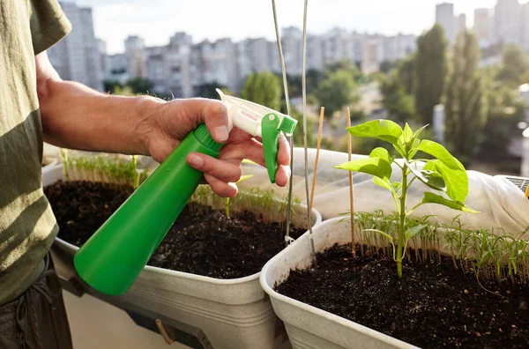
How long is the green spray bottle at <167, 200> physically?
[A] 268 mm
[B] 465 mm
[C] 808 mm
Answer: A
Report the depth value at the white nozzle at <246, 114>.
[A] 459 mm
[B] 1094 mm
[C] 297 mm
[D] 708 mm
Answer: D
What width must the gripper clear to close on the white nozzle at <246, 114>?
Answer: 30 mm
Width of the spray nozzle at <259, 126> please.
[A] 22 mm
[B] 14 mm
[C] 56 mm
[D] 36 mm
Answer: D
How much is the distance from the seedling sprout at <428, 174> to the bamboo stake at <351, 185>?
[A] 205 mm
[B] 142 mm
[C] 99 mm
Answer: B
